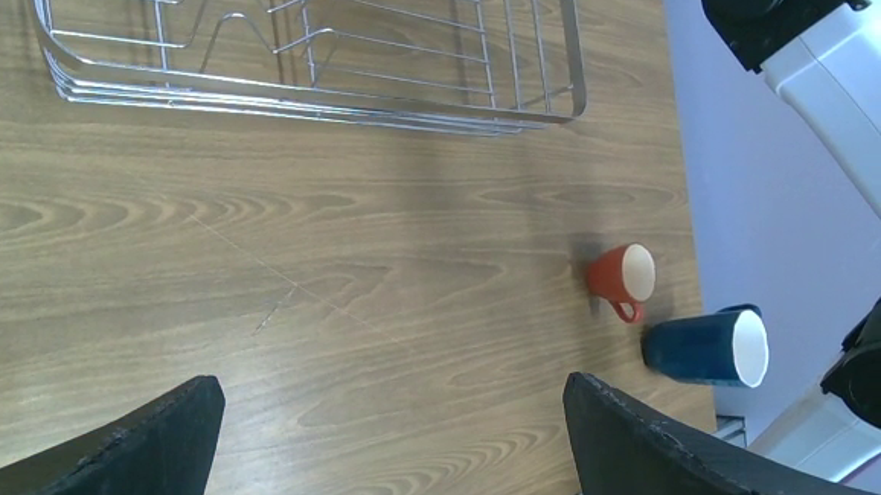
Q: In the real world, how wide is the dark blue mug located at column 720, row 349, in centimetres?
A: 8
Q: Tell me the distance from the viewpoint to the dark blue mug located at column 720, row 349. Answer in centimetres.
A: 63
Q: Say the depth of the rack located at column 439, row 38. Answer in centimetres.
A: 56
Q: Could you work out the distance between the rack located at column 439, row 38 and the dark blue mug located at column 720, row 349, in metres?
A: 0.43
